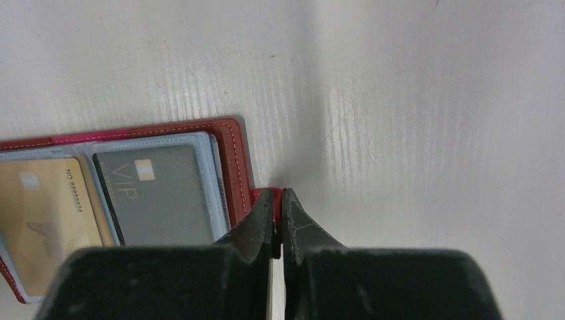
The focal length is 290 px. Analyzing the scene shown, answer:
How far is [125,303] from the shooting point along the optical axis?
0.030 m

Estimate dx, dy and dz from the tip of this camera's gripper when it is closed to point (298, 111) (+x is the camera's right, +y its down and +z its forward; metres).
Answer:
(0.010, -0.042, -0.004)

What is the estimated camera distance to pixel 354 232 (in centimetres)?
16.5

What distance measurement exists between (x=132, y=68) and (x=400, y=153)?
142mm

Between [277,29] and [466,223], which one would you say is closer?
[277,29]

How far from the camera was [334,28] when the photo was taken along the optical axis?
0.133 meters

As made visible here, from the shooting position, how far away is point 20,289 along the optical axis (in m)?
0.174

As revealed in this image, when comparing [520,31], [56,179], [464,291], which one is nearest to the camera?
[464,291]

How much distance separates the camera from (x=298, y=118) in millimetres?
147

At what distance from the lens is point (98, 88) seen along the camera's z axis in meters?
0.145

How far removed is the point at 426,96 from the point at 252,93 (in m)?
0.086

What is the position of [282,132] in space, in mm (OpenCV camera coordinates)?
(1, -15, 149)

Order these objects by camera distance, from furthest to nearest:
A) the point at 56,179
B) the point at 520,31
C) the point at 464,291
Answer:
1. the point at 56,179
2. the point at 520,31
3. the point at 464,291

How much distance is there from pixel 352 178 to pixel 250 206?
0.189ft

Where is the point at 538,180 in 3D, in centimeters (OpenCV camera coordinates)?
(13.7, 1.0, 15.2)

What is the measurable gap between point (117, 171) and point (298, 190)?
0.095 meters

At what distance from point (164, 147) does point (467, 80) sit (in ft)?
0.495

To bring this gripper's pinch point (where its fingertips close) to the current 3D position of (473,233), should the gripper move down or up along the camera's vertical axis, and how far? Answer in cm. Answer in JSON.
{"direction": "down", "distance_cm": 2.4}

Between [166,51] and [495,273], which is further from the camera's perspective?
[495,273]

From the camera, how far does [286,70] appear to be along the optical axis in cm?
14.0

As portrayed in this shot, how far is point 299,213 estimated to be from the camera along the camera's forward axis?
0.347 ft

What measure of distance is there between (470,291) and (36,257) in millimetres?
214

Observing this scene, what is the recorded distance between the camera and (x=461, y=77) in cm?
13.8

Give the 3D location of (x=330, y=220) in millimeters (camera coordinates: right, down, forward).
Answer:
(28, 34, 164)

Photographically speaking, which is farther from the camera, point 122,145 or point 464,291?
point 122,145

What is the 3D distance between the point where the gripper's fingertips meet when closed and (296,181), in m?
0.014

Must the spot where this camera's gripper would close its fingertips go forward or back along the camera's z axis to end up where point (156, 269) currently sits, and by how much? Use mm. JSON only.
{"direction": "back", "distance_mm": 117}
